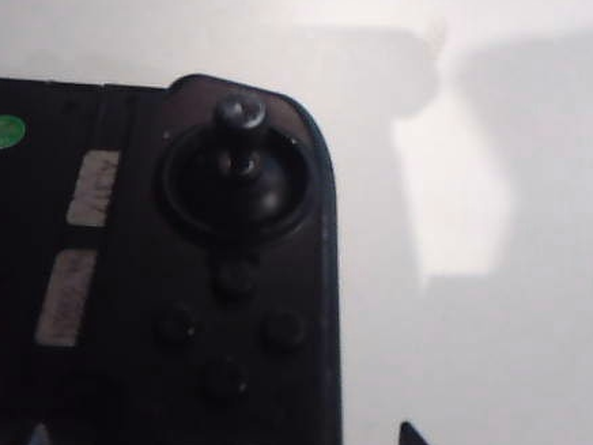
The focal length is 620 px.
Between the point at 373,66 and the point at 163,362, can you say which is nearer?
the point at 163,362

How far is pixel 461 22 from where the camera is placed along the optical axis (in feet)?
0.671

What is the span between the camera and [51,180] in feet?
0.433

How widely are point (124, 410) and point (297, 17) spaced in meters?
0.140

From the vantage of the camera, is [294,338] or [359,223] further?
[359,223]

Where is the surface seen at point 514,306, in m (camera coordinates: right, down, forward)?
(0.055, 0.021, 0.158)

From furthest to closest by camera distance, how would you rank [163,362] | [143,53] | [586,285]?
[143,53], [586,285], [163,362]

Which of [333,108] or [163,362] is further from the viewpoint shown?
[333,108]

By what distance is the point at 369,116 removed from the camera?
182mm

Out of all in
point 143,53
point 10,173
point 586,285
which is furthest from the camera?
point 143,53

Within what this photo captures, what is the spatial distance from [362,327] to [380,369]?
1.1cm

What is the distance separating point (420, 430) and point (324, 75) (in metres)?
0.104

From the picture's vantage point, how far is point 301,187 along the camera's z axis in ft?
0.401

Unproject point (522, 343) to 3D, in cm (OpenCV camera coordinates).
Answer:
(5.5, 2.9, 15.4)

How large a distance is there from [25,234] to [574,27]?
0.183m

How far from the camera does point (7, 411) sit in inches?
4.29

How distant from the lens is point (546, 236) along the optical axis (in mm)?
168

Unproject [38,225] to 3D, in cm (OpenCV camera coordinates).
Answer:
(-5.3, 0.1, 12.6)

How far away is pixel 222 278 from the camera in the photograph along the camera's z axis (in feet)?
0.365

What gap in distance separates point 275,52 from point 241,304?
0.344 ft

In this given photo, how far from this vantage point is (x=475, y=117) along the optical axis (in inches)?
7.30

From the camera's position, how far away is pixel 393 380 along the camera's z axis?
0.482ft

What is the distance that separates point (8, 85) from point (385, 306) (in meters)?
0.106
